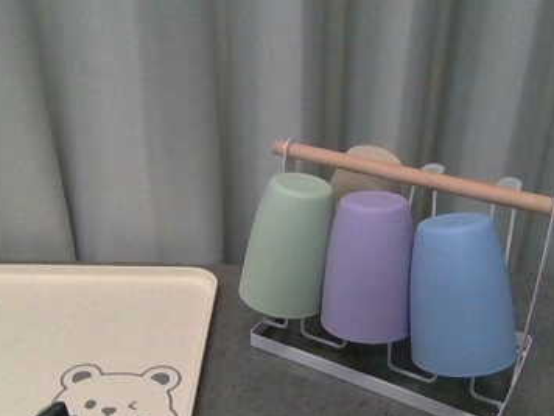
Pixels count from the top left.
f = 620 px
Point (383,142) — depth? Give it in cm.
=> The depth is 67.8 cm.
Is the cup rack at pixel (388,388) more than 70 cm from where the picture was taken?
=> nope
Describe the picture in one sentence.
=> Upside-down pastel cups hang on a white rack with a wooden bar, beside a cream tray with a winking bear drawing, in front of a grey curtain.
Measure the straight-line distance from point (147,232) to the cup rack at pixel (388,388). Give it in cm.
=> Approximately 33.4 cm.
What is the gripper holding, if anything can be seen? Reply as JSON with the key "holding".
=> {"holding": "nothing visible"}
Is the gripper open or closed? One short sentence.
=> It can't be told, as only a small dark tip shows at the bottom edge.
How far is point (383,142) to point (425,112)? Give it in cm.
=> They're about 5.4 cm apart.
